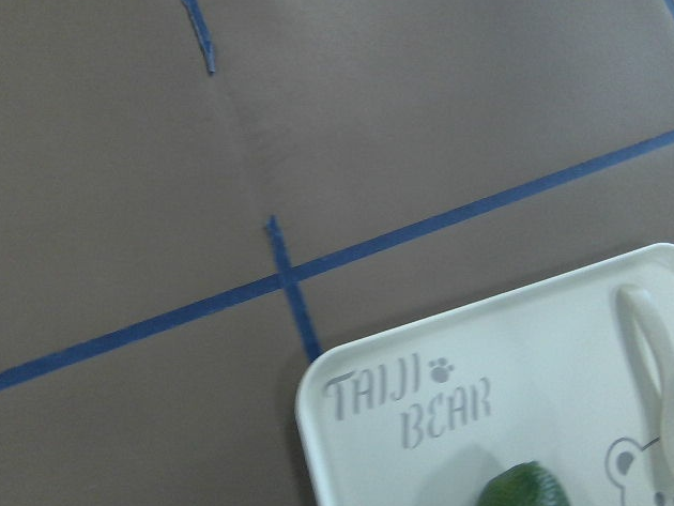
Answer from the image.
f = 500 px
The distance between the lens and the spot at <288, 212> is 326 mm.
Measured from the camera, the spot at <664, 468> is 341 mm away.
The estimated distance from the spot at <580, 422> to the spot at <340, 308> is 180 mm.
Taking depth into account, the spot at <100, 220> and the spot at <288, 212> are 115 mm apart.
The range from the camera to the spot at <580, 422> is 334 mm.
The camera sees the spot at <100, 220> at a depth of 301 mm.
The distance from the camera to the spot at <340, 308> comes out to 320 mm.
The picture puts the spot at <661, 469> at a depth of 340 mm.
